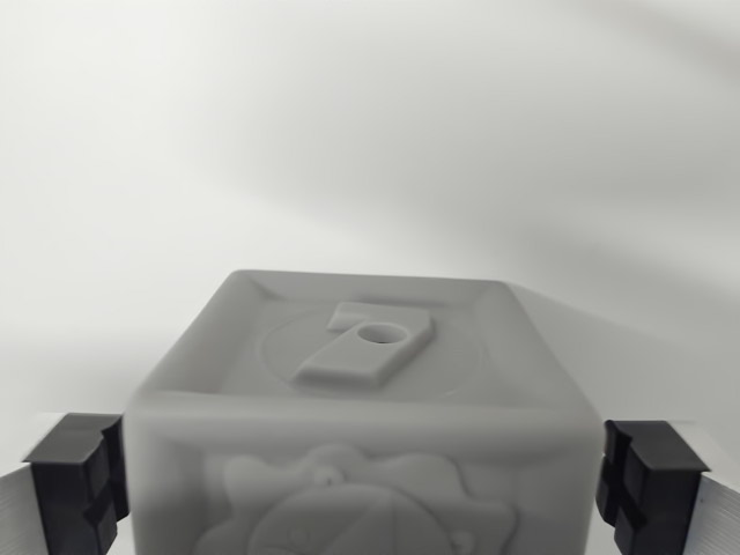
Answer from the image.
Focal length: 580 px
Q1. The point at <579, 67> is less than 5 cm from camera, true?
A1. No.

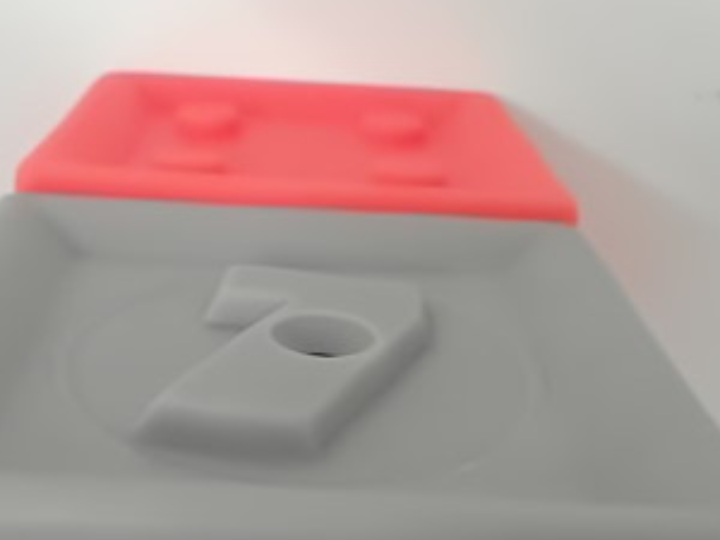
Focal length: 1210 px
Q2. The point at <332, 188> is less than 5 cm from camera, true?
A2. No.

